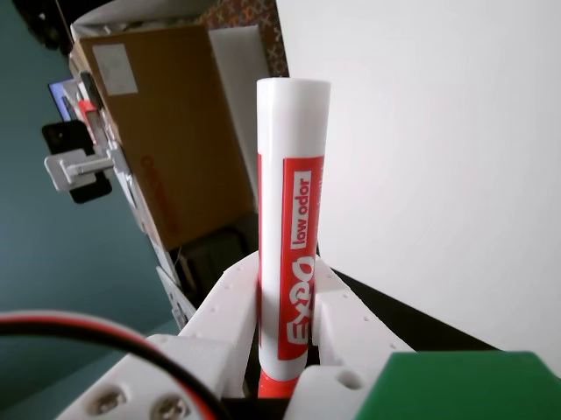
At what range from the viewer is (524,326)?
0.301 meters

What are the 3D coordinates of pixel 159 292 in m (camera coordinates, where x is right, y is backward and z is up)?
(-1.286, -3.301, -0.853)

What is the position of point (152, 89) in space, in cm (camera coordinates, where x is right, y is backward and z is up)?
(-27.3, -66.2, 27.0)

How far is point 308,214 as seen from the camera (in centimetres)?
9.7

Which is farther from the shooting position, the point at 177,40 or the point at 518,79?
the point at 177,40

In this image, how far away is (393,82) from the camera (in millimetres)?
314

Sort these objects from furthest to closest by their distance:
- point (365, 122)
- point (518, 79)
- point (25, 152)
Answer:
point (25, 152)
point (365, 122)
point (518, 79)

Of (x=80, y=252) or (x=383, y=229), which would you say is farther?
(x=80, y=252)

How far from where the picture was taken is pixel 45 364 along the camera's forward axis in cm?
296.7

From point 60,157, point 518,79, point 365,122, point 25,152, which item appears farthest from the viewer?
point 25,152

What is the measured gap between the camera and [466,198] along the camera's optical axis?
0.296 m

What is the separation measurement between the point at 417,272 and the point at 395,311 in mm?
99

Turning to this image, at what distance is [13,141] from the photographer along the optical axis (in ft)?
7.775

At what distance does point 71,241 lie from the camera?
273.5 centimetres

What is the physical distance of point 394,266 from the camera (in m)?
0.422

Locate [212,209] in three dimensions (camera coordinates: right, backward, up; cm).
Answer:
(-17.1, -78.6, 1.1)

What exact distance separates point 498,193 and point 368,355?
26.4cm

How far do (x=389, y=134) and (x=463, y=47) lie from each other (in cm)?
11.1

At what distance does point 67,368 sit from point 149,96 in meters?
3.570

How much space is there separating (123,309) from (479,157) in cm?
352.9

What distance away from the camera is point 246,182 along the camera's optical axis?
0.829 meters

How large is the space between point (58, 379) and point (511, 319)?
4036 millimetres

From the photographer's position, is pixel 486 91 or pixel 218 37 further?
pixel 218 37
